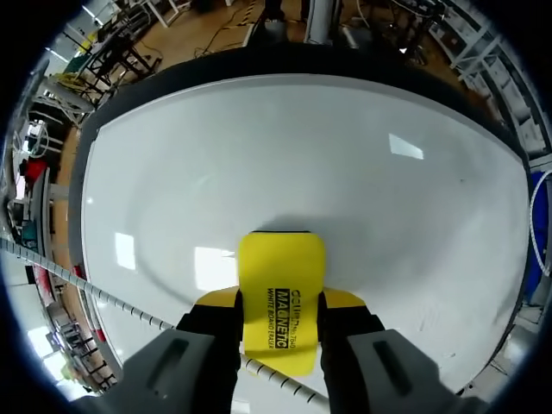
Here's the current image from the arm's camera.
Q: What is the distance between the point at (150, 322) and the point at (340, 304), measured point to point, in mm? Roughly is fine. Don't use digits.
A: one hundred ninety-six millimetres
Q: What's the depth of the point at (312, 92) in this frame, in mm? Roughly is fine. Don't use digits.
A: one hundred thirty millimetres
Q: Estimate the camera's range to the point at (150, 322). [mm] Roughly is fine. Don't use digits.
A: one hundred thirty-three millimetres
Q: The point at (191, 128) is how far from the camera, in mm? Roughly is fine. Don't use digits.
A: one hundred thirty-eight millimetres
Q: the depth at the point at (323, 145), in mm? Roughly is fine. Don't use digits.
A: one hundred twenty-eight millimetres
Q: The point at (323, 145) to the point at (191, 128), how far, in mm? Roughly is fine. Don't use digits.
A: one hundred sixteen millimetres
